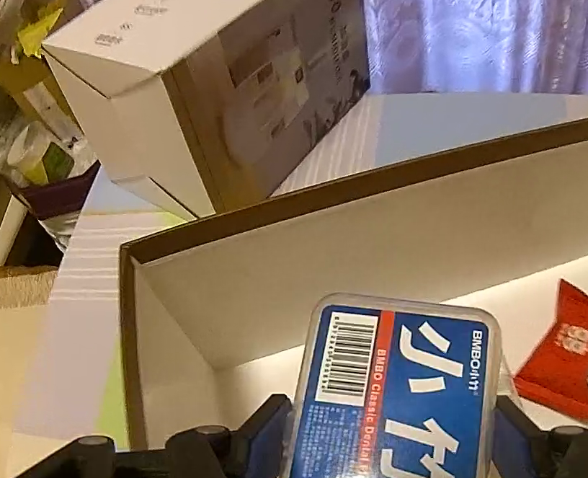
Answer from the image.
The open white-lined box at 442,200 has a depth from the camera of 22.1 centimeters.
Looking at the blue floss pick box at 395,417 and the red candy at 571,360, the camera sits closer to the blue floss pick box.
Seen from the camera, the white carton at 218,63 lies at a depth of 27.8 centimeters.
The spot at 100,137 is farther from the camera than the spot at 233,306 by 10.8 centimeters.
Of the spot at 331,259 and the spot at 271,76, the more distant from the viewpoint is the spot at 271,76.
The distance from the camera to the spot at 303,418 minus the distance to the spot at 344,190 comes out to -7.4 centimeters.
